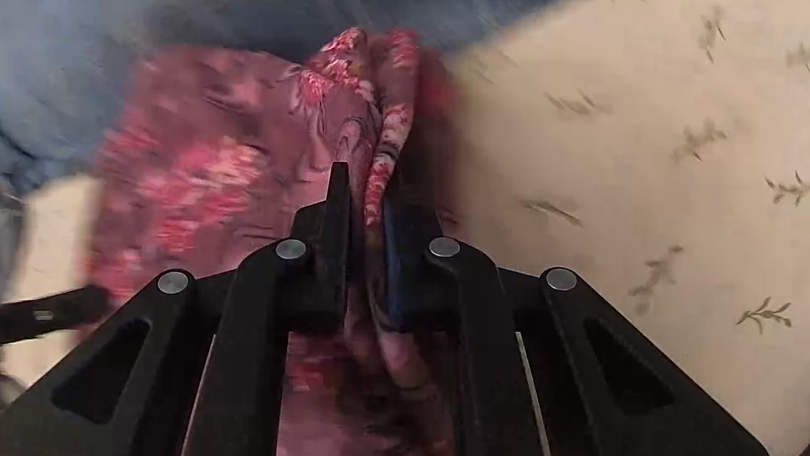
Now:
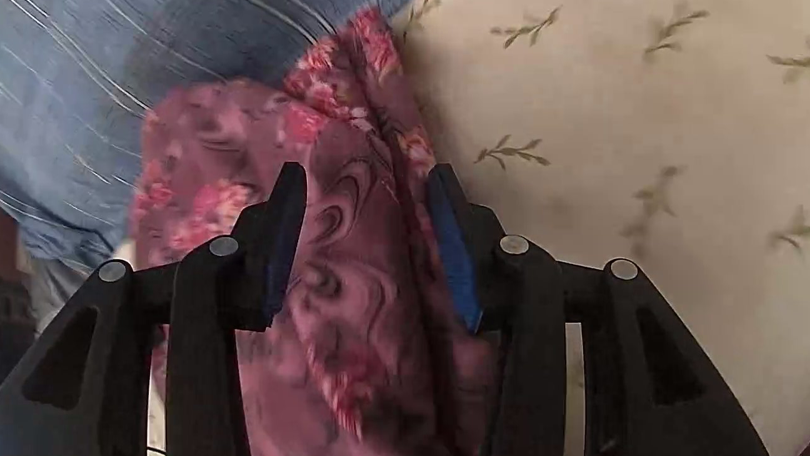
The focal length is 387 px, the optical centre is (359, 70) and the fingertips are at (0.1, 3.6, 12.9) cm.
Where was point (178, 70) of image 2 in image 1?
[205, 30]
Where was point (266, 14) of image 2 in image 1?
[321, 8]
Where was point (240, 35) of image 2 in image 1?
[285, 18]
